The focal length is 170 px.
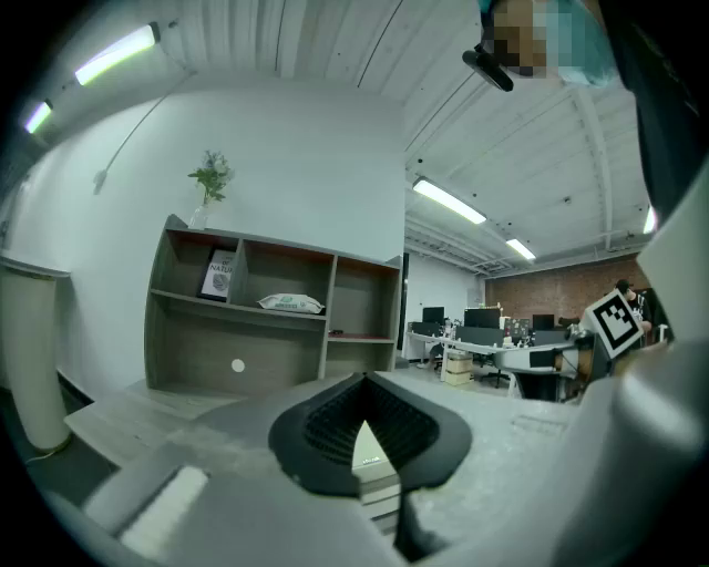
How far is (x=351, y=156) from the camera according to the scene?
0.78 meters

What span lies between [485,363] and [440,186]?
3.93m

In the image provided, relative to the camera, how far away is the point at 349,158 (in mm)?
771

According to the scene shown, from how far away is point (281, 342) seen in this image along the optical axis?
570 mm

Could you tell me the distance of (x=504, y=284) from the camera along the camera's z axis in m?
4.14

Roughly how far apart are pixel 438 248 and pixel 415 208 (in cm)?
166.6

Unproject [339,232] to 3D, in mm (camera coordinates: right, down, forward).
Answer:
(-89, -245, 705)

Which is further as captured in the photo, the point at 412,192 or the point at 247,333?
the point at 412,192

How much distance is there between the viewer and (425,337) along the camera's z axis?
118.40 inches

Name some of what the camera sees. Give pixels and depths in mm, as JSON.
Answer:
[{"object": "shelf", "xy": [267, 357], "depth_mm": 546}, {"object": "book", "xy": [218, 275], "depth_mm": 492}, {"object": "bag", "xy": [289, 302], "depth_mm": 495}]

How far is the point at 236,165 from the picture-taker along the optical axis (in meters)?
0.57

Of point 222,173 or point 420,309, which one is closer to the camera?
point 222,173

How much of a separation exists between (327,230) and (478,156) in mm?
2091

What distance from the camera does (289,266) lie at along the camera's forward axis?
61.3 cm

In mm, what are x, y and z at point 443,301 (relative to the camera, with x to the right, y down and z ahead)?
(2221, 372, 4154)

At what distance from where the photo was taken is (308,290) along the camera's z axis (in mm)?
627

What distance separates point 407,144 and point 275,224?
180.4cm

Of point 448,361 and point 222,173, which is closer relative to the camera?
point 222,173
